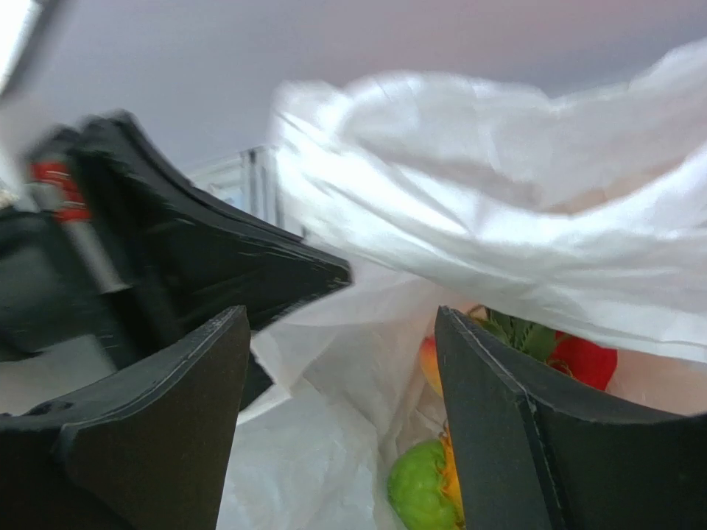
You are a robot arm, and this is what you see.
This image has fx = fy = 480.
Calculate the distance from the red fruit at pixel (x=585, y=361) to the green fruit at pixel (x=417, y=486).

5.9 inches

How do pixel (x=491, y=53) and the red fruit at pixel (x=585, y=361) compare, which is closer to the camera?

the red fruit at pixel (x=585, y=361)

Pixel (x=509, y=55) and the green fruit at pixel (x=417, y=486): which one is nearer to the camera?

the green fruit at pixel (x=417, y=486)

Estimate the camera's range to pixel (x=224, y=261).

7.5 inches

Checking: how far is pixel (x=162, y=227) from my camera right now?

6.8 inches

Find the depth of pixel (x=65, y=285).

6.3 inches

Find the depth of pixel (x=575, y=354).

13.7 inches

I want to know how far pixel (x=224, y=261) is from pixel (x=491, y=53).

17.1 inches

